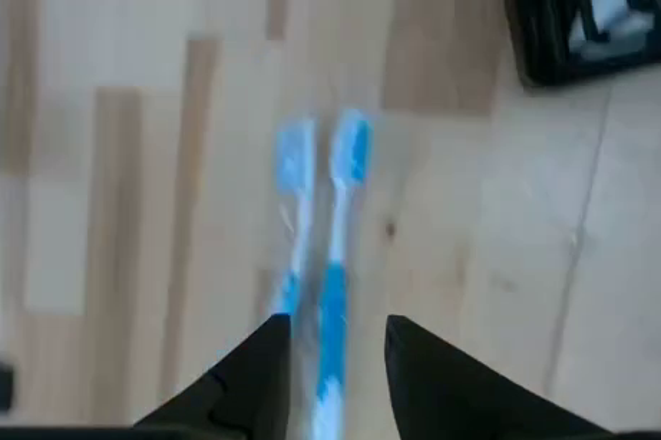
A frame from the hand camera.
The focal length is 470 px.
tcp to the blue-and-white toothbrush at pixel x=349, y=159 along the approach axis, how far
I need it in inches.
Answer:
3.6 inches
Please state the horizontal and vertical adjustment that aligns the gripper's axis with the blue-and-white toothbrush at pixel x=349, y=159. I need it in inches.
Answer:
right by 0.4 inches, up by 1.0 inches
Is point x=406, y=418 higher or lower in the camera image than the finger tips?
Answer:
lower
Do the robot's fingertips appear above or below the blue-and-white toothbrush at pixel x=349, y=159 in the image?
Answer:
below
